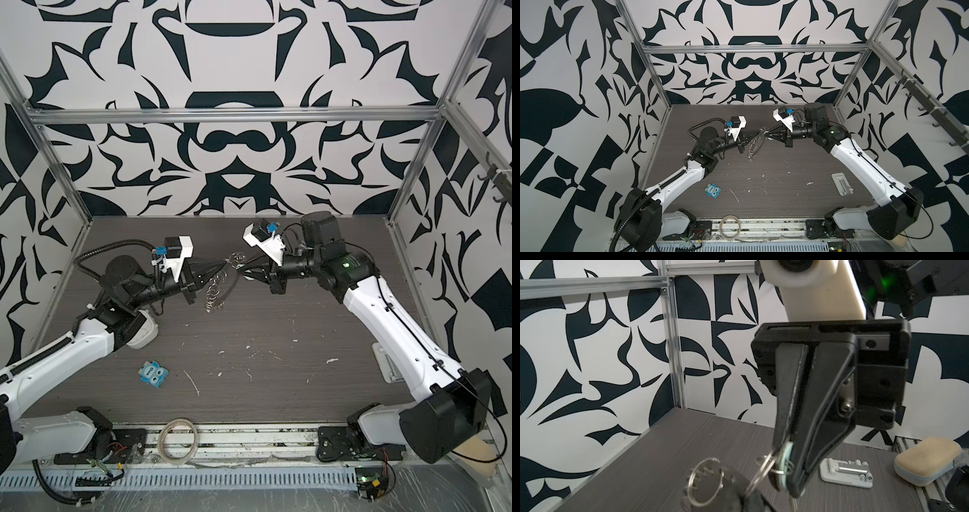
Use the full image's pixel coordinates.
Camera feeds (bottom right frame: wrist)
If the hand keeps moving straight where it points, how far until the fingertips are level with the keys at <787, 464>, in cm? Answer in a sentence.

In the gripper's forward direction, the gap from the tips to the keys at <787, 464> measures 2.2 cm.

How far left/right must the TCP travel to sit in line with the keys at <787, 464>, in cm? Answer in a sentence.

To line the gripper up with the keys at <787, 464>, it needs to move 2.4 cm to the right.

